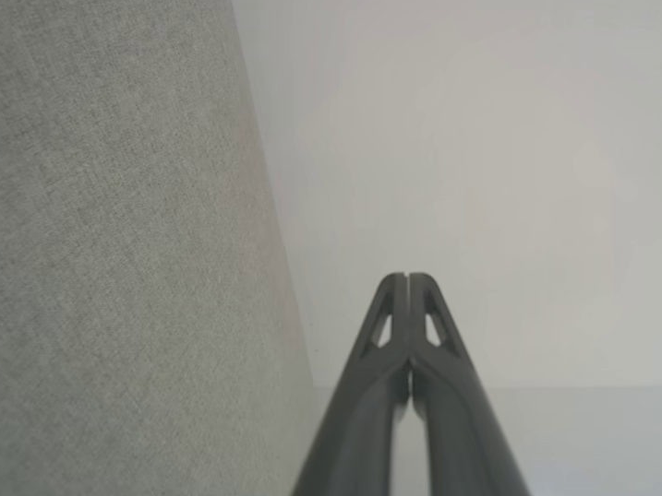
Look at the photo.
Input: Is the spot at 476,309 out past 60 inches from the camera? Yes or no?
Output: no
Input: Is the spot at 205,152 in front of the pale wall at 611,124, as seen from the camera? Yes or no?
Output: yes
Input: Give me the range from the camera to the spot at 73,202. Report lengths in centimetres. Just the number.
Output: 18.6
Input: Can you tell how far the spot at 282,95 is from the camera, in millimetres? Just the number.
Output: 567
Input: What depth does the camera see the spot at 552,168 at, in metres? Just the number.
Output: 0.526
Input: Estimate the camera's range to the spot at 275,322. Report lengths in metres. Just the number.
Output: 0.392
